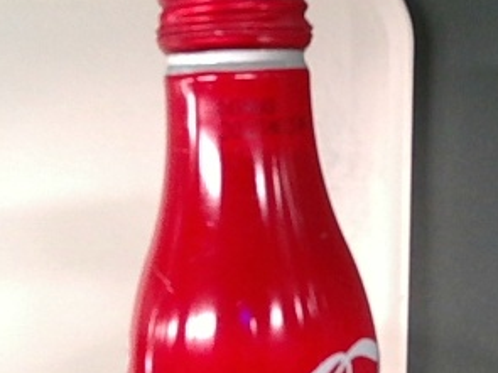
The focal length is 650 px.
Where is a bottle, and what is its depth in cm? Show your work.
Location: (254, 360)
Edges: (140, 281), (360, 281)
Size in pixels = 360 - 140 = 220 px
Physical size ≈ 3.9 cm
Distance = focal length * physical size / size in pixels = 650 * 3.9 / 220 = 11.5 cm
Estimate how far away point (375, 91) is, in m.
0.261
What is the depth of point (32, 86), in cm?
28.0
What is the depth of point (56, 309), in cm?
29.3
